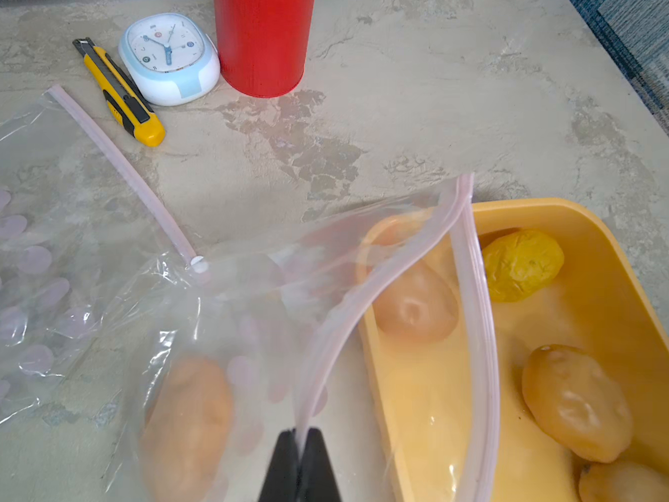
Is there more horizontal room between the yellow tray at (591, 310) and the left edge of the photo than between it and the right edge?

yes

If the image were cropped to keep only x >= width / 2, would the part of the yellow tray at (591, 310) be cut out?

no

